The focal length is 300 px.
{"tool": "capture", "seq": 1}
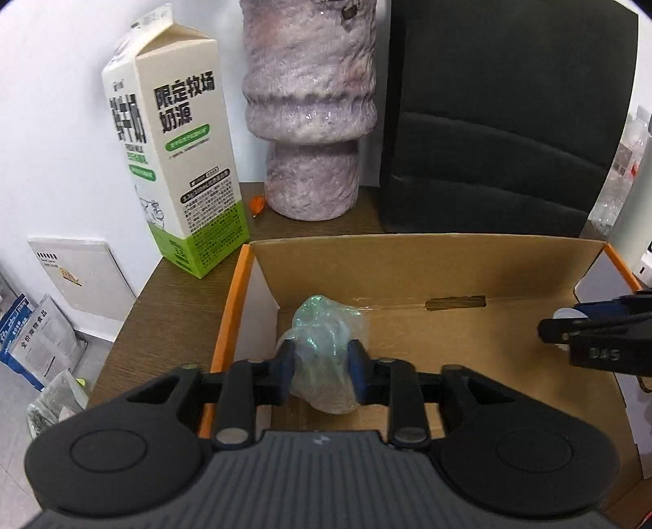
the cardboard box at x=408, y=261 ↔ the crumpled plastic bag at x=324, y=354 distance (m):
0.10
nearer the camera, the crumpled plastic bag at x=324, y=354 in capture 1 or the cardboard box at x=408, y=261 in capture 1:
crumpled plastic bag
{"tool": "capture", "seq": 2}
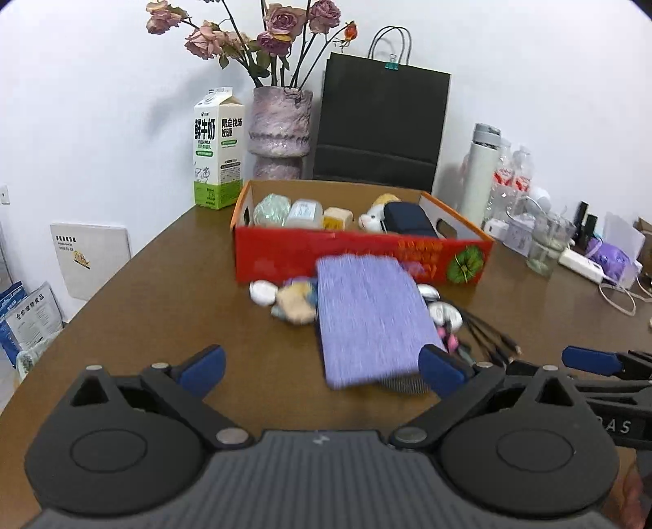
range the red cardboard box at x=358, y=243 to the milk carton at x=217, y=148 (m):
0.33
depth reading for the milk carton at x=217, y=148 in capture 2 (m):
0.48
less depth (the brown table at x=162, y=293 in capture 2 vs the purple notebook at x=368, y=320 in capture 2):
purple notebook
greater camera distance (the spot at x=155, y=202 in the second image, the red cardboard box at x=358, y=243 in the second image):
spot at x=155, y=202 in the second image
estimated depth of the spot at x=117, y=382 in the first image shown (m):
0.19
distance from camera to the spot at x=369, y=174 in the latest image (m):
0.60
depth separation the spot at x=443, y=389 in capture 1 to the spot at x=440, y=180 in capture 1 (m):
0.18
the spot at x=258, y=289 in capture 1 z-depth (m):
0.20
